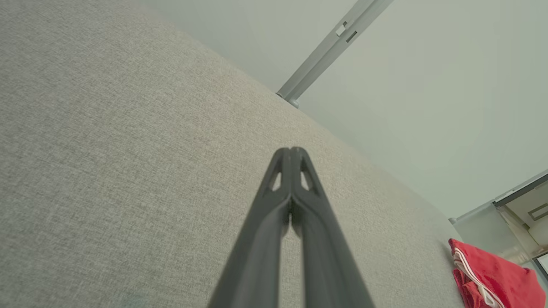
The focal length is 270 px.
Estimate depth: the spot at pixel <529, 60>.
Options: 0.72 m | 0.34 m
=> 0.72 m
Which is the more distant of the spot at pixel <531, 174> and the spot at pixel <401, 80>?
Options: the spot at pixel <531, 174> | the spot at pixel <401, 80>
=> the spot at pixel <531, 174>
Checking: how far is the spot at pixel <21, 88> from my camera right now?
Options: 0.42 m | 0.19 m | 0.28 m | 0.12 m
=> 0.19 m
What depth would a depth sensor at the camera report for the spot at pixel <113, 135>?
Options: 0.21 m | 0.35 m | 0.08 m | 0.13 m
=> 0.21 m
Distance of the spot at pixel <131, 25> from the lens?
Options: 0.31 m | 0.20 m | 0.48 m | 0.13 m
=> 0.31 m
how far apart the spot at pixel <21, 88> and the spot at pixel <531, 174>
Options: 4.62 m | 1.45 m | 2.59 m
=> 1.45 m
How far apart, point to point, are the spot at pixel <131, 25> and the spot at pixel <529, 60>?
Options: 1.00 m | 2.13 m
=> 1.00 m
